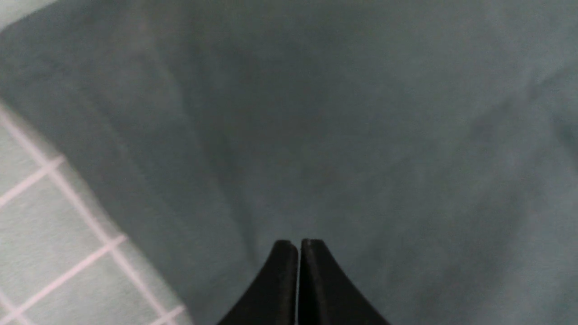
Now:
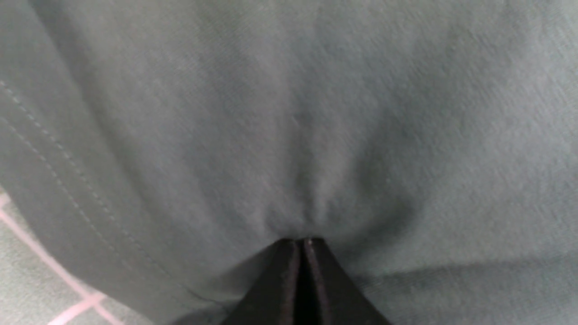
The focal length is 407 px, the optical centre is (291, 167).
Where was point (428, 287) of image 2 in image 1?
out of view
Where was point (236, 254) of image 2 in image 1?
out of view
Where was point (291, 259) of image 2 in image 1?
on the gripper
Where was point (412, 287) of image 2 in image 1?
out of view
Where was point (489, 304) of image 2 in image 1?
out of view
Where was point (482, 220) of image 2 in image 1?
out of view
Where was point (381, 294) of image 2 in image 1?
out of view
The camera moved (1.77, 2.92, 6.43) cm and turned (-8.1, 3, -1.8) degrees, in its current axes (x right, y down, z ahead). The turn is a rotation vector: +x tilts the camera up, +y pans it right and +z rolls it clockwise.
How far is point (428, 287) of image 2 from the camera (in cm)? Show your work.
Match in image 1: out of view, so can't triangulate
Depth by eye ≈ 11.4 cm
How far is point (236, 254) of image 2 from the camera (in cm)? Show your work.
Match in image 1: out of view, so can't triangulate
Depth by eye ≈ 11.3 cm
